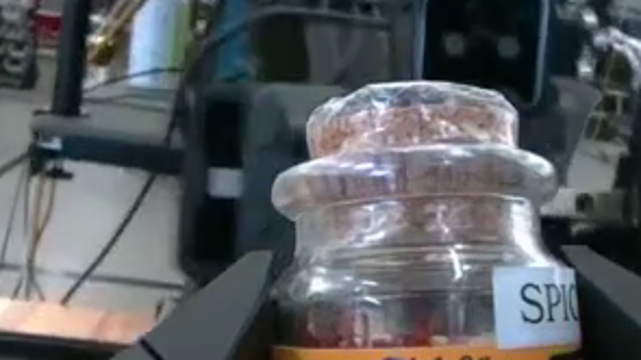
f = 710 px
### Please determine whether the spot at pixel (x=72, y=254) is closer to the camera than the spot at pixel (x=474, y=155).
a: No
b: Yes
a: No

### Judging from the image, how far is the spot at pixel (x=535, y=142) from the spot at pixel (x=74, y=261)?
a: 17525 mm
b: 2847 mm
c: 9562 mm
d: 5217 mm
b: 2847 mm

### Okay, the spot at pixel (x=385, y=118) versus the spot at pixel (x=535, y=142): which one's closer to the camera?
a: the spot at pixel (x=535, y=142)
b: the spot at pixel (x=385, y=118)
b: the spot at pixel (x=385, y=118)

